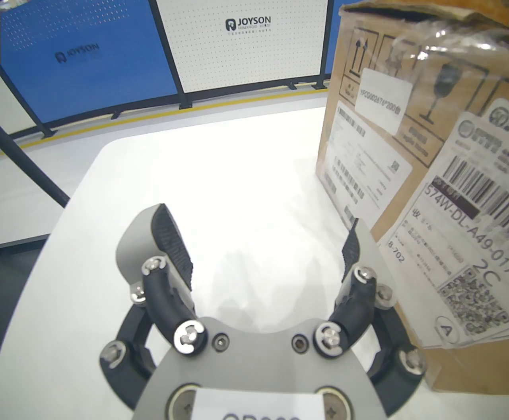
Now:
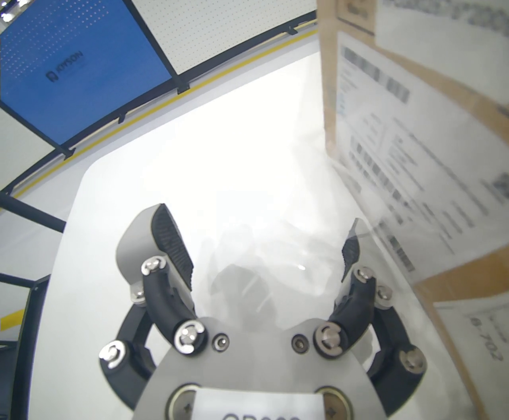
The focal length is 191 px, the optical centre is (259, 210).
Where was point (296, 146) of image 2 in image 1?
[295, 163]
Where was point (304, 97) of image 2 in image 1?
[304, 134]
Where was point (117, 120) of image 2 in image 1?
[110, 115]
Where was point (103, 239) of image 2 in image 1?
[124, 199]
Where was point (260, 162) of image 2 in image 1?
[268, 168]
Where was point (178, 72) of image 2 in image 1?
[185, 91]
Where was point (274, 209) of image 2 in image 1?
[277, 198]
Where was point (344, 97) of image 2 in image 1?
[335, 133]
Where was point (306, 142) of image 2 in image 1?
[302, 162]
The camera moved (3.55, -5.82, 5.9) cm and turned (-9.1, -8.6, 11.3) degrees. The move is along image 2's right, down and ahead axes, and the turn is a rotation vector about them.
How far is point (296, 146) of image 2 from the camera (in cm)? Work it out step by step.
Same point in image 1: (295, 163)
Lens distortion: small
Without the rotation = (295, 163) rotated by (9.1, 8.6, -11.3) degrees = (314, 117)
Parallax in y = 117 − 146 = -29 px
Pixels from centre = 117 − 210 = -93 px
Depth = (focal length × move down − pixels from centre × move ahead) ÷ parallax = (191 × (-5.82) − (-93) × 5.9) ÷ (-29) = (-1111.62 − (-548.7)) ÷ (-29) = -562.92 ÷ (-29) = 19.4 cm
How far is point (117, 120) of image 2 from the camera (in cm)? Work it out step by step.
Same point in image 1: (110, 115)
Lens distortion: too large to triangulate
Estimated depth ≈ 189.3 cm
